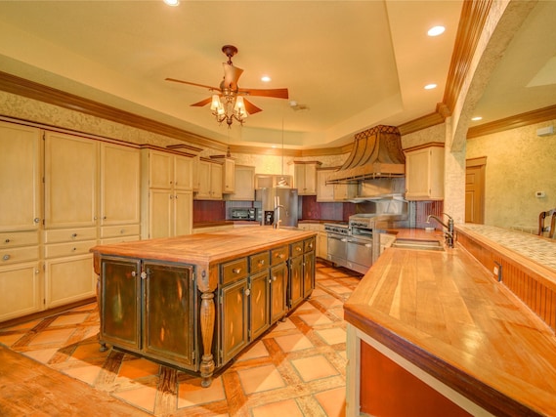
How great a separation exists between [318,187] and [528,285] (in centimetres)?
499

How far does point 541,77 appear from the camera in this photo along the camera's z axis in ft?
8.85

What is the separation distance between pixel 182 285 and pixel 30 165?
2.32m

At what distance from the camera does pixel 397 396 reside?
2.75 feet

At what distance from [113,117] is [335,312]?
3979 mm

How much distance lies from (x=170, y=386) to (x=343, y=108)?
4.46 meters

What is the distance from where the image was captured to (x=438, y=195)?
3.79 metres

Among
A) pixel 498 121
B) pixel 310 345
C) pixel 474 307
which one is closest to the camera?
pixel 474 307

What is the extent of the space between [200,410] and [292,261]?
154 cm

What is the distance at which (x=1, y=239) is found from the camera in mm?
2652

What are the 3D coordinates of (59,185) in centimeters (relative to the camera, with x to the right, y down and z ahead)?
(-243, -26, 305)

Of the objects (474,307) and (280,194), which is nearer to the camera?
(474,307)

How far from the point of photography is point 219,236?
9.22ft

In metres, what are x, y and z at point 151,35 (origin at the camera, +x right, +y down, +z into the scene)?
(-1.25, -1.73, 2.70)

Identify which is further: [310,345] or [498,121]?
[498,121]

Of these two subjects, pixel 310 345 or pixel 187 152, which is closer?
pixel 310 345

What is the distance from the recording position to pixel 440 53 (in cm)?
235

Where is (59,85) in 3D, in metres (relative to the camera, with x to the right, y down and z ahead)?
(-2.51, -1.41, 3.14)

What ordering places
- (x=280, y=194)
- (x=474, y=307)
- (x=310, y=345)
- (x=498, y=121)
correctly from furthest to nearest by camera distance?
(x=280, y=194) > (x=498, y=121) > (x=310, y=345) > (x=474, y=307)

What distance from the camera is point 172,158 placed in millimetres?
4188

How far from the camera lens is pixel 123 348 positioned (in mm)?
2134

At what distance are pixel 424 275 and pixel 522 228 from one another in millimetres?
3809

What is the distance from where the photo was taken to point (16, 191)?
2.73 meters
